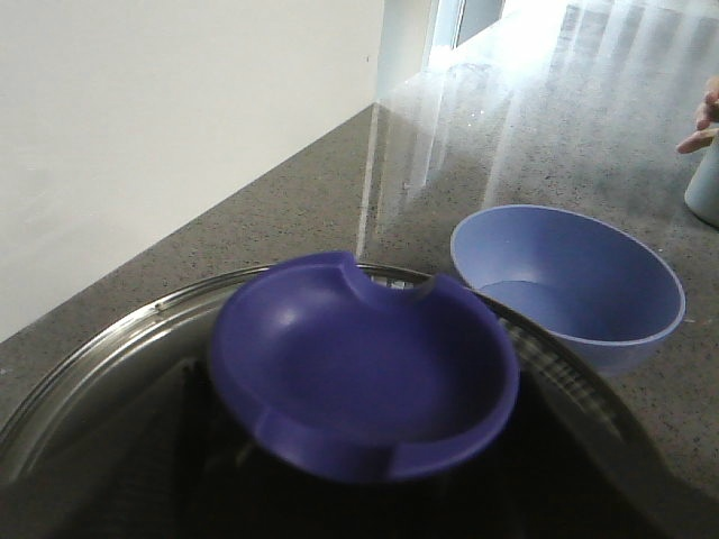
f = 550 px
Input: camera-to-point at (593,301) minus camera-to-point at (3,75), in centimeters? Tell me briefly.
Output: By about 12.0 centimeters.
Input: Answer this for the image: the point at (102,362) closer to the camera than the point at (465,140)? Answer yes or no.
Output: yes
Input: Quick one: depth of the point at (272,87), in centimeters? Answer in a sentence.
Output: The camera is 52.3 centimeters from the point at (272,87).
Input: What's the distance to the point at (373,404) from the camera position, in centimeters? Answer in a sentence.
Output: Its depth is about 11.0 centimeters.
Input: Estimate the camera's range to the point at (488,286). Answer in centimeters. Tell me briefly.
Output: About 41.5 centimeters.
Input: how far away is the point at (488,286) from the point at (593,301)
Answer in centimeters. Tell me briefly.
Output: 7.8 centimeters or so.
